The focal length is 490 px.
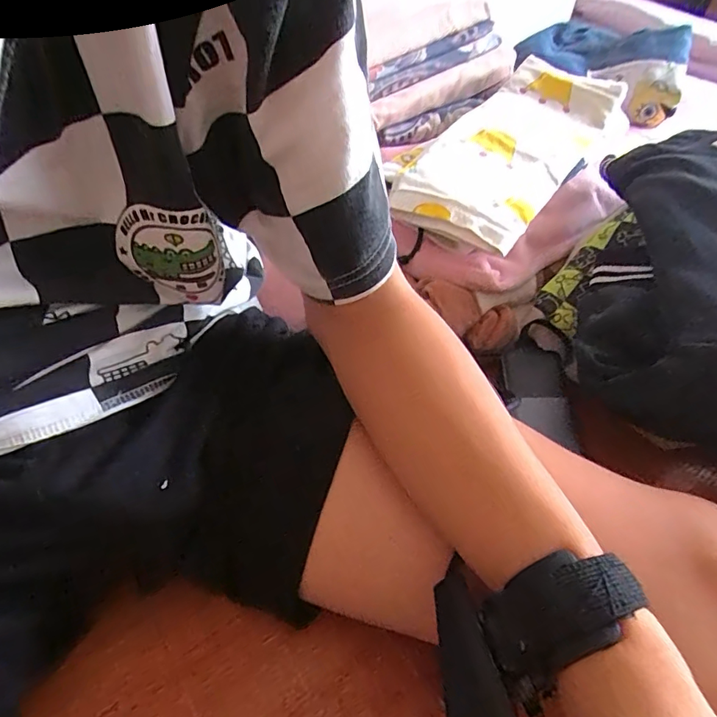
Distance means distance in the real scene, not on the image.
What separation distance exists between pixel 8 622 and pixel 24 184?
225mm

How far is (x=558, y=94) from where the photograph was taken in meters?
0.555

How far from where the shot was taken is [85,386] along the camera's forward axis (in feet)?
0.940

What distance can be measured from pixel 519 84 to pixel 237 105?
457 mm

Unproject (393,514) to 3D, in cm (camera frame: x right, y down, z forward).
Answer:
(2.0, 8.8, 27.2)

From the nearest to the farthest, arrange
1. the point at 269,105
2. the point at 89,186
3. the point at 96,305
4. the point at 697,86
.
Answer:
the point at 269,105 → the point at 89,186 → the point at 96,305 → the point at 697,86

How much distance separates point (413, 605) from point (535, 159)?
422 millimetres

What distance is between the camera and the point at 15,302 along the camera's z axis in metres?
0.259

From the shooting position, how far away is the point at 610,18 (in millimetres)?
911

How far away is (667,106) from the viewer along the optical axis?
61.8cm

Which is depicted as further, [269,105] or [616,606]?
[269,105]

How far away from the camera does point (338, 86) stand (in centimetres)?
22.3

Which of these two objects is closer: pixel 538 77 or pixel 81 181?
pixel 81 181

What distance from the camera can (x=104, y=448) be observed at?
0.894 feet

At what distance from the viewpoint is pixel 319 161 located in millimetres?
239

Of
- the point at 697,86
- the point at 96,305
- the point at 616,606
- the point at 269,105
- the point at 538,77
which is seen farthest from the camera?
the point at 697,86

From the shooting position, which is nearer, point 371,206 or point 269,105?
point 269,105

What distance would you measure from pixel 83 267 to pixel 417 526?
9.56 inches

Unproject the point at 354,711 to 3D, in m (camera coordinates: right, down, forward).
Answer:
(-0.002, 0.215, 0.295)

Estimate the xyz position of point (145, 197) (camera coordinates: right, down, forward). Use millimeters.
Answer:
(-111, -84, 253)

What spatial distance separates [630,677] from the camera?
0.541 ft

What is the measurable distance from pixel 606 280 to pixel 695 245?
2.60 inches

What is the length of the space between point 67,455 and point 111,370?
0.058 m
